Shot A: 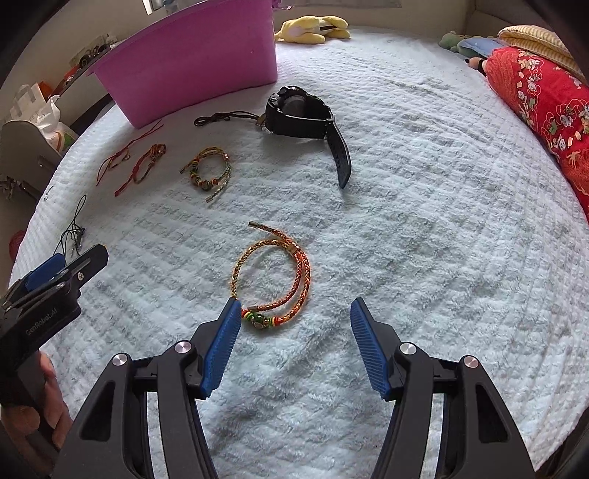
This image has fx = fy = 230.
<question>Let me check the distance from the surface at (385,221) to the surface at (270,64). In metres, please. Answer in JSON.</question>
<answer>{"estimate_m": 0.331}</answer>
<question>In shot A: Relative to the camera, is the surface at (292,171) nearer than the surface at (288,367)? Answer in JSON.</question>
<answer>{"estimate": false}</answer>
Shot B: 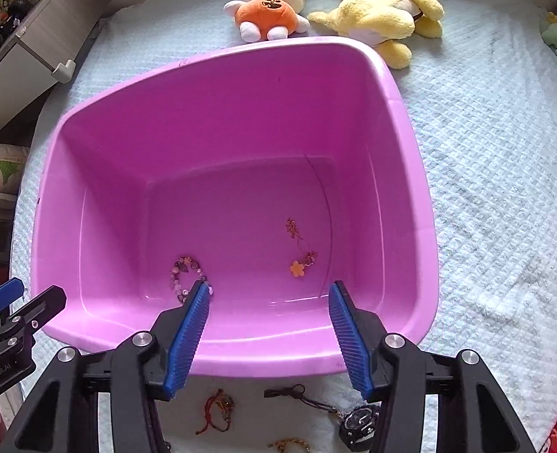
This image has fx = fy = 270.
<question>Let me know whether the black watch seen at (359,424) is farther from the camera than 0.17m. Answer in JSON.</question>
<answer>{"estimate": true}</answer>
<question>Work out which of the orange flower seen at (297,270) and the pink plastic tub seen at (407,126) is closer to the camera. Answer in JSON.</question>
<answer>{"estimate": "pink plastic tub"}</answer>
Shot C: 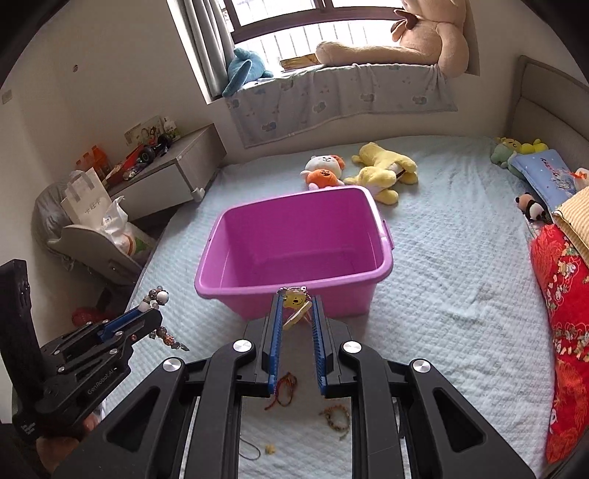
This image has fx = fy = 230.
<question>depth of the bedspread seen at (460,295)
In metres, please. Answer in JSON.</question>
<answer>{"estimate_m": 0.437}</answer>
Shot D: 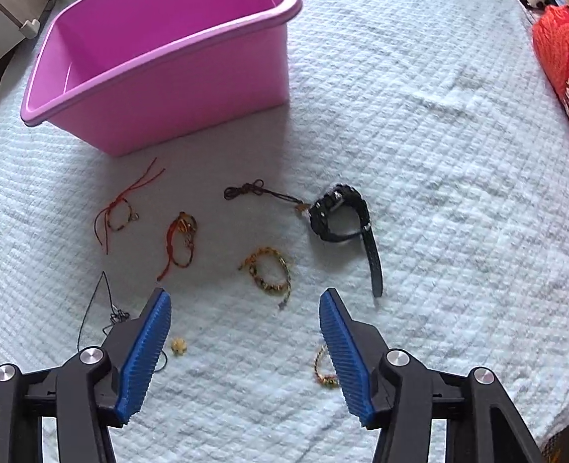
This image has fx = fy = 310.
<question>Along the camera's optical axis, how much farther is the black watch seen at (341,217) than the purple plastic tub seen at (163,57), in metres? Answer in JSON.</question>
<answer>{"estimate_m": 0.132}</answer>
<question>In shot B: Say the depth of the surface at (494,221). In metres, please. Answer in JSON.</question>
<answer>{"estimate_m": 0.307}</answer>
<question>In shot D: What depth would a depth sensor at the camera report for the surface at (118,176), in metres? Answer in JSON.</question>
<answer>{"estimate_m": 0.430}</answer>
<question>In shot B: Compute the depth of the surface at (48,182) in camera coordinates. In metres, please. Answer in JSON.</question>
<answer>{"estimate_m": 0.214}</answer>
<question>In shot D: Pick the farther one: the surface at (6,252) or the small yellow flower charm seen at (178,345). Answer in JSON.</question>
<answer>{"estimate": "surface at (6,252)"}</answer>
